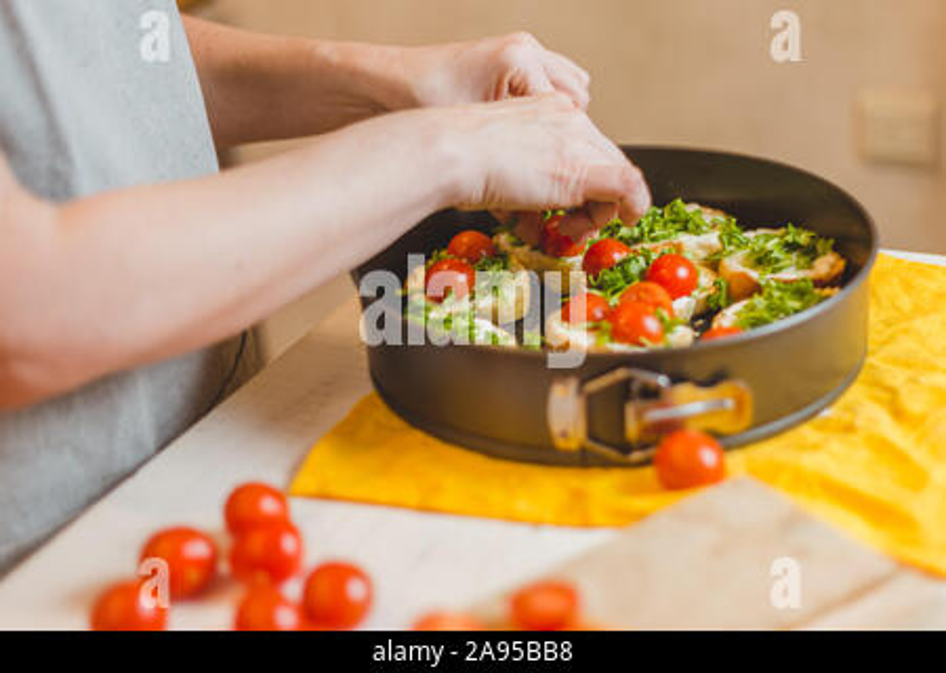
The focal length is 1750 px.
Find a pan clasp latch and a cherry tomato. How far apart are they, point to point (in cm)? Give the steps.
Pan clasp latch: pixel (646, 411), depth ≈ 78.2 cm
Cherry tomato: pixel (183, 558), depth ≈ 75.1 cm
Gap in the image plane ≈ 21.1 cm
Depth gap = 78.2 - 75.1 = 3.1 cm
Straight-line distance = sqrt(gap in the image plane^2 + depth gap^2) = sqrt(21.1^2 + 3.1^2) = 21.3 cm
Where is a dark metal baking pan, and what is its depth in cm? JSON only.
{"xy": [614, 381], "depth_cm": 78.1}
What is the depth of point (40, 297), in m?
0.709
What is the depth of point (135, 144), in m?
0.870
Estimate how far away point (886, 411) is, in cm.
83.9
